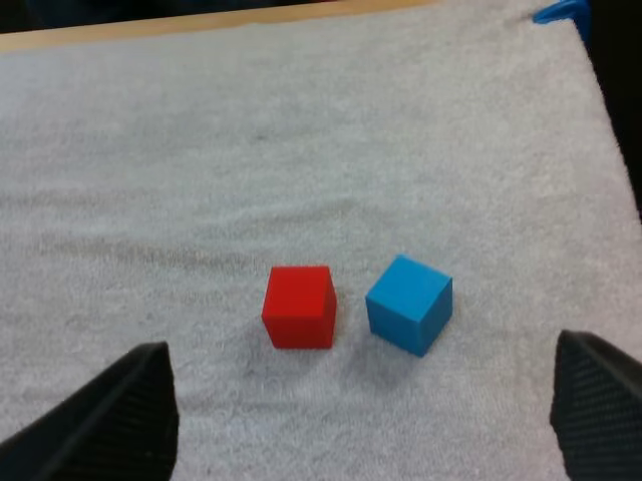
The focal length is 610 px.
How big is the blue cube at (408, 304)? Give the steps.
Physical size ≈ 5.6 cm
Edge pixels: (388, 341), (429, 268)
Size in pixels = √((429 − 388)² + (341 − 268)²) = 84 px
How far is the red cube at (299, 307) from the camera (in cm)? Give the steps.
Physical size ≈ 5.4 cm
Edge pixels: (299, 267), (299, 349)
Size in pixels = 349 − 267 = 82 px
Depth = focal length × physical size / size in pixels = 610 × 5.4 / 82 = 40.2 cm
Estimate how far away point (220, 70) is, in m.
0.634
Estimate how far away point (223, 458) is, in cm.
36.2
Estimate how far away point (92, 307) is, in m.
0.450
